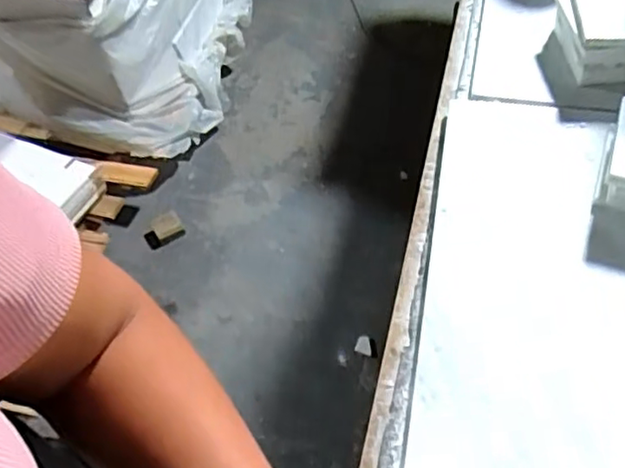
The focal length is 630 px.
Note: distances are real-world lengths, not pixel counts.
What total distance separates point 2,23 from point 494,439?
128.4 cm

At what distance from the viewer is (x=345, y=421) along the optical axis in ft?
4.419

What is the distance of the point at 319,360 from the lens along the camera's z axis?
1391 millimetres

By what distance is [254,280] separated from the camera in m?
1.466

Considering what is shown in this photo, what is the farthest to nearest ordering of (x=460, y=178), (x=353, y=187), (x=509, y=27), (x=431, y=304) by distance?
(x=353, y=187) > (x=509, y=27) > (x=460, y=178) > (x=431, y=304)

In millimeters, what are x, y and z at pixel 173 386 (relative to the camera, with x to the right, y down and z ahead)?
(-73, 80, 342)

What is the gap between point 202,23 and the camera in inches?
65.09

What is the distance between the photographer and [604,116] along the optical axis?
23.43 inches

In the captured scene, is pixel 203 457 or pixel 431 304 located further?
pixel 431 304

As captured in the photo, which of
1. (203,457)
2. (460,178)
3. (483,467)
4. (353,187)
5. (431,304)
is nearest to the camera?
(203,457)

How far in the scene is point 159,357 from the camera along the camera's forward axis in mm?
350

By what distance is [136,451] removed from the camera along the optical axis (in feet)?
1.062

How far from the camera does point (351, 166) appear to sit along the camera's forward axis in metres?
1.604

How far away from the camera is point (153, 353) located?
350 millimetres

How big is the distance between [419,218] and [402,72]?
1.075m

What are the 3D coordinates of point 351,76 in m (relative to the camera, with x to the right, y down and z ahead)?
(0.109, -0.437, 1.721)

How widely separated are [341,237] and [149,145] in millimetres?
519

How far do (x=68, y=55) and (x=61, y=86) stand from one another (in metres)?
0.123

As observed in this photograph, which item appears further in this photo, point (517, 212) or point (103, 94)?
point (103, 94)

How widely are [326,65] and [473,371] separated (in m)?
1.424

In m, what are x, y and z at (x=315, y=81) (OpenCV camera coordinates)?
(0.011, -0.440, 1.796)

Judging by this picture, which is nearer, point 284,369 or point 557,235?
point 557,235

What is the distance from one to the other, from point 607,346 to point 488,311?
0.095 m
